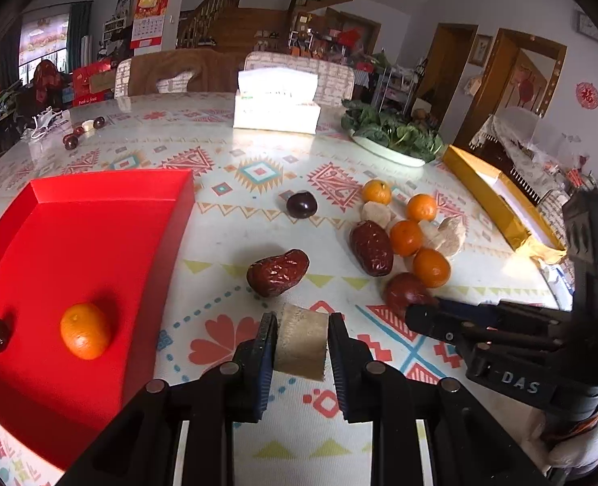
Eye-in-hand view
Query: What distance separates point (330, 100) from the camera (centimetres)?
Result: Somewhere near 81.4 cm.
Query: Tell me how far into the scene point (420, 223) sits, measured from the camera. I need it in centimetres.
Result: Roughly 22.2 cm.
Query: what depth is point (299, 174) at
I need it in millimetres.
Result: It's about 291 mm away.
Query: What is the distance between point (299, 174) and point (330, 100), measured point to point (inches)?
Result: Around 27.6 in.
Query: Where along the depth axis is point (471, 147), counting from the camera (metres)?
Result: I'd estimate 1.483 m.
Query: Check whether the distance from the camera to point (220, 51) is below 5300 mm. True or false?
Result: True
